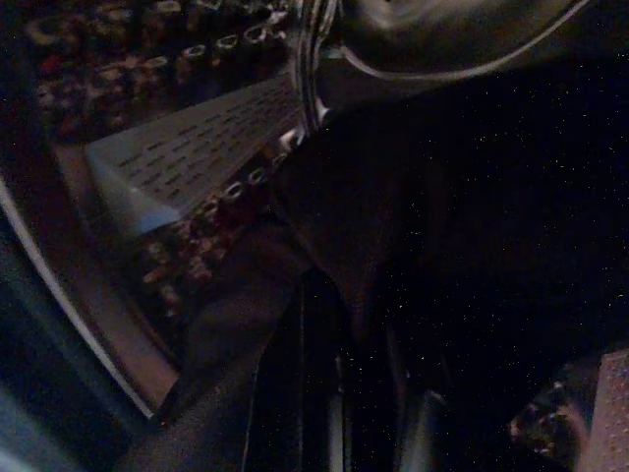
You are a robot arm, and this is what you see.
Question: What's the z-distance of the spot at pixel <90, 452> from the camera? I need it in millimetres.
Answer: 185

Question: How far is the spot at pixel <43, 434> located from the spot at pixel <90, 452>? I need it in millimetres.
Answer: 25

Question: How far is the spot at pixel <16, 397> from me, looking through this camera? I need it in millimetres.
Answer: 163

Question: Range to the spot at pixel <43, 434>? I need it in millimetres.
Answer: 171

